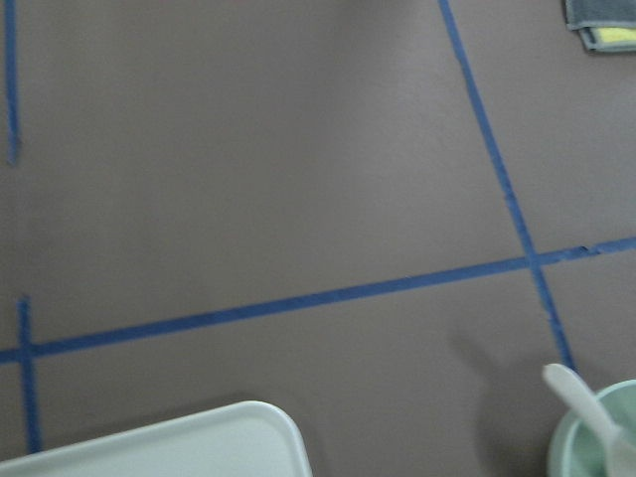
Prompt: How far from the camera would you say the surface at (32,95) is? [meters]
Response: 0.383 m

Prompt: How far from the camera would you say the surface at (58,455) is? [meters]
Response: 0.312 m

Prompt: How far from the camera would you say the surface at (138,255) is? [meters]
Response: 0.355 m

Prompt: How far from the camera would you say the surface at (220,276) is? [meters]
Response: 0.355 m

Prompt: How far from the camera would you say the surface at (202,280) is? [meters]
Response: 0.353 m

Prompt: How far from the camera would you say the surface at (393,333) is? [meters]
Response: 0.353 m

